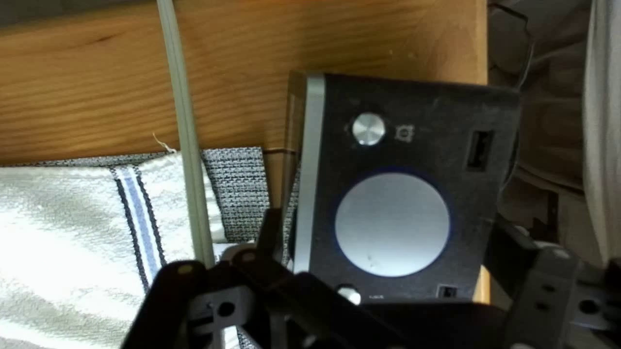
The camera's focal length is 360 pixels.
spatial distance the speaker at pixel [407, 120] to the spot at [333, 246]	5.1 centimeters
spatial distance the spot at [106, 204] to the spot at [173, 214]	3.9 centimeters
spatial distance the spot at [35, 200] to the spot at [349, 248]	18.6 centimeters
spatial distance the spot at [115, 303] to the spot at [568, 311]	23.8 centimeters
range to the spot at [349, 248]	13.0 centimeters
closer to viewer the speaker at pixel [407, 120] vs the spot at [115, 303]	the speaker at pixel [407, 120]
